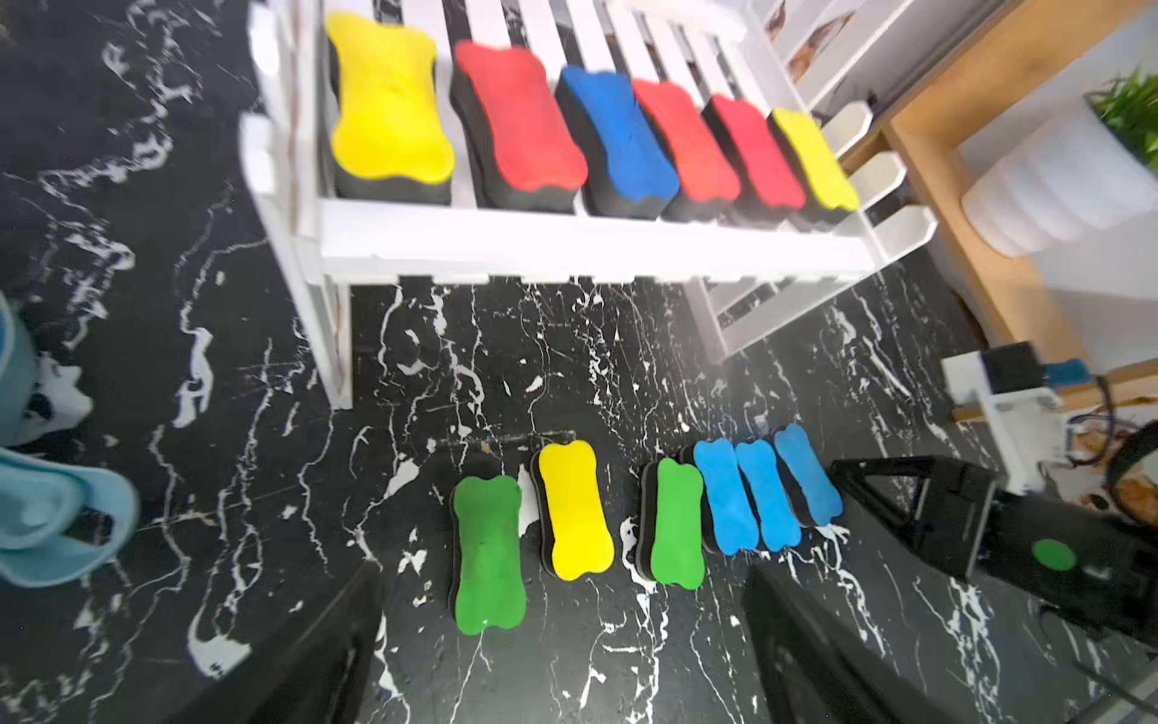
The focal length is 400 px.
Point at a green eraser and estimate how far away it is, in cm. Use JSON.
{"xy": [488, 594], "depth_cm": 20.7}
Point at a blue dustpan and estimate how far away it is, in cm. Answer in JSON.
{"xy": [98, 501], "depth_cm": 15.9}
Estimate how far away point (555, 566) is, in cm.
22.4
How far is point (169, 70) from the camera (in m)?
0.273
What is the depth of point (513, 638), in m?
0.221
